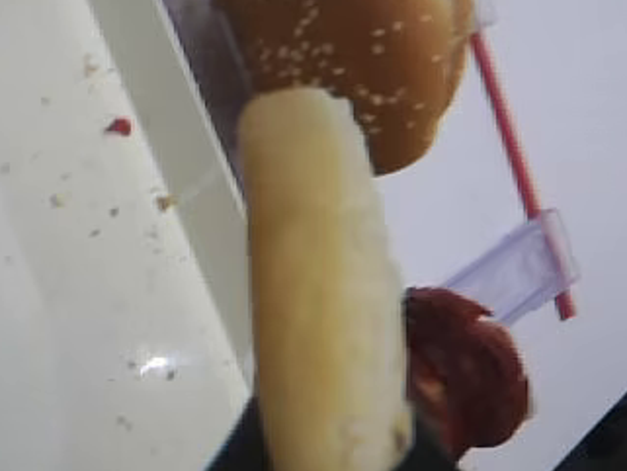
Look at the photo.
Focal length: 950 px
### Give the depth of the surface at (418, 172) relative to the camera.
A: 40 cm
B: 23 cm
A

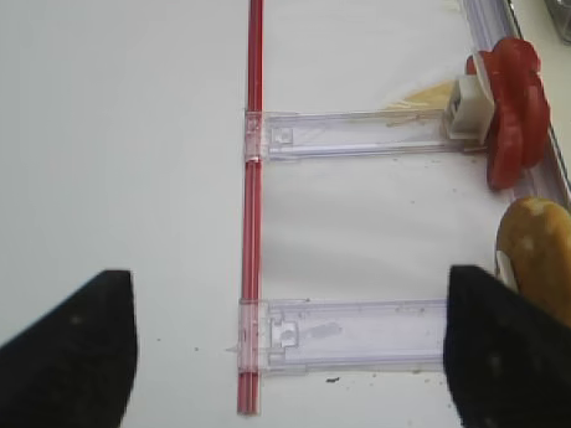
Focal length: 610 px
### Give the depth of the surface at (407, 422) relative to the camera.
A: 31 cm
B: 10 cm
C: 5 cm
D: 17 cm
A

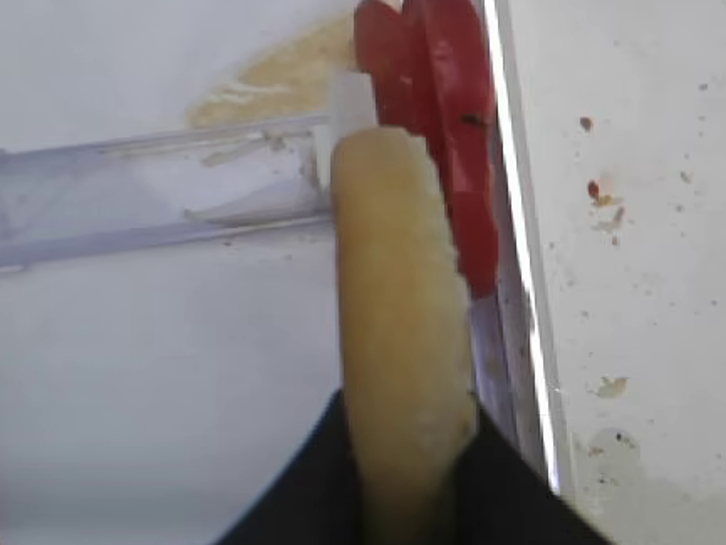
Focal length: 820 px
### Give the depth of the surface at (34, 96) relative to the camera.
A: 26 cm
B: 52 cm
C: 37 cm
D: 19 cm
A

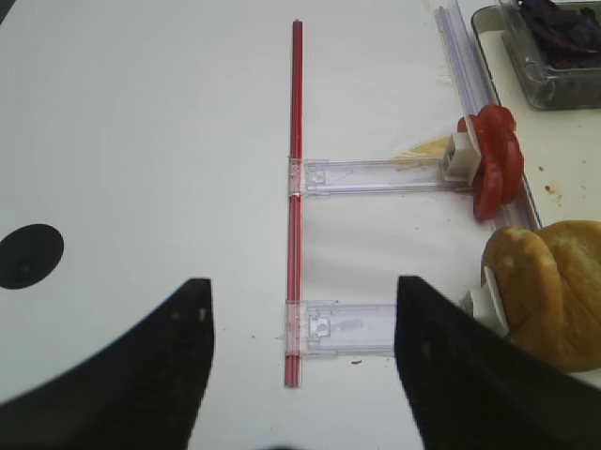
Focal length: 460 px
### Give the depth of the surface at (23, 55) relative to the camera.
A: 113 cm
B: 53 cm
B

